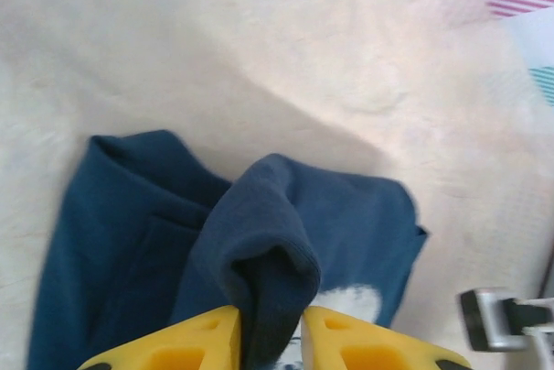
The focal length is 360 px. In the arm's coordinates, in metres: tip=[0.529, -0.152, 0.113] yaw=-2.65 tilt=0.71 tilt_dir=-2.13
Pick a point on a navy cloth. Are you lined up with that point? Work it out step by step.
Navy cloth: pixel (270, 243)
Where the gripper would land if it went straight down: (272, 325)
Offset right in the picture: about 0.001 m
Offset up in the picture: about 0.021 m
Picture right, in the arm's axes = (cos(yaw), sin(yaw)) = (cos(-2.65), sin(-2.65)) = (-0.882, -0.472)
Picture up, in the arm's axes = (-sin(yaw), cos(yaw)) = (0.472, -0.882)
Move = offset right * picture right + offset up * picture up = 0.001 * (-0.882, -0.472) + 0.021 * (0.472, -0.882) = (0.009, -0.019) m
Goal = tip + move = (0.529, -0.152) + (0.009, -0.019) = (0.538, -0.171) m
Distance to move = sqrt(0.009^2 + (-0.019)^2) = 0.021 m
Lined up (within 0.02 m)? 0.021 >= 0.02, so no
